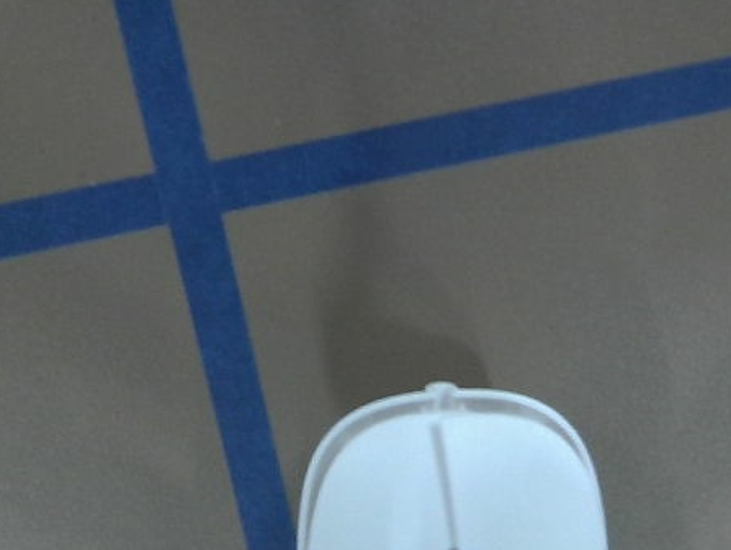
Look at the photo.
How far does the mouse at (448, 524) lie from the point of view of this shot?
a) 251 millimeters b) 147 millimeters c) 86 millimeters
b
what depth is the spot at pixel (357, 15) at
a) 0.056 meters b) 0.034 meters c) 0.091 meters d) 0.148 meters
d
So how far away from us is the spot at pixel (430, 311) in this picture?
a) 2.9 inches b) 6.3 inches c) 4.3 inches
b
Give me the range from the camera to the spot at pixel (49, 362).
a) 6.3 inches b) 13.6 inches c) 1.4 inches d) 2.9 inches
a
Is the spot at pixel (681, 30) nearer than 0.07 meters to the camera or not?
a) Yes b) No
b
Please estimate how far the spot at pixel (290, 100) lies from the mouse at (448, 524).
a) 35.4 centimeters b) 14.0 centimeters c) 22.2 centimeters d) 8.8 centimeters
d
